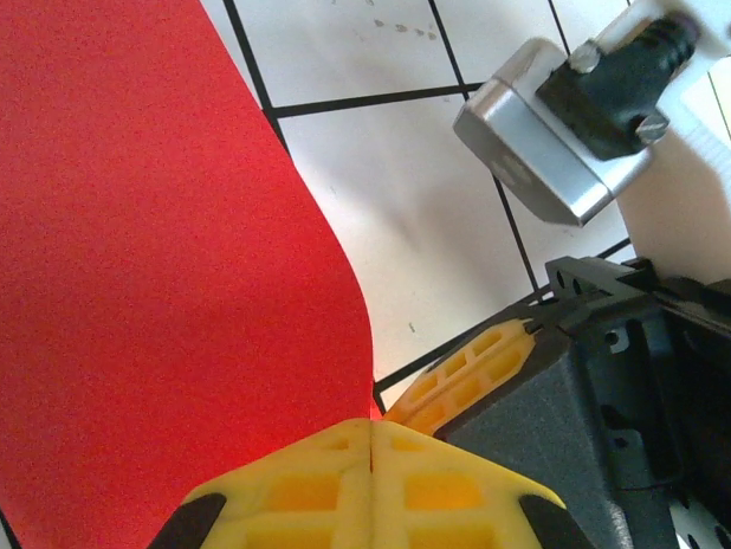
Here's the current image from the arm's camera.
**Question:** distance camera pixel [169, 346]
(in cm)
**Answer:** 12.8 centimetres

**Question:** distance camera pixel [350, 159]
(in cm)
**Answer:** 17.2 centimetres

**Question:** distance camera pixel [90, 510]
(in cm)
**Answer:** 11.1 centimetres

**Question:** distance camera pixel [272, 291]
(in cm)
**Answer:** 14.7 centimetres

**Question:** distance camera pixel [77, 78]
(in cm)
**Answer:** 12.6 centimetres

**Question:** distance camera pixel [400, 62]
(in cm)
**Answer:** 19.4 centimetres

